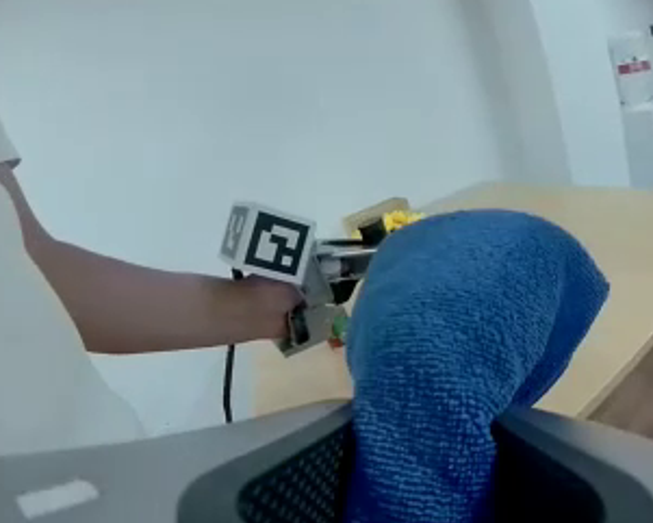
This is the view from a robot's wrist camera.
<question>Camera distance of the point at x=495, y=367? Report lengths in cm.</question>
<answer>Looks like 8.3 centimeters.</answer>
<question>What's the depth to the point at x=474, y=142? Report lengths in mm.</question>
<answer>It's about 1210 millimeters away.</answer>
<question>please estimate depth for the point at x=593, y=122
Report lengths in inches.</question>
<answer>Close to 41.1 inches.</answer>
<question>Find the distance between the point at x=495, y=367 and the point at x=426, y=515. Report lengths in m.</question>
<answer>approx 0.046 meters</answer>
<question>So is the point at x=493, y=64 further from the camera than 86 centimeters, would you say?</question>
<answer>yes</answer>
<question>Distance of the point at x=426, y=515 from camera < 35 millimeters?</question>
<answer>no</answer>
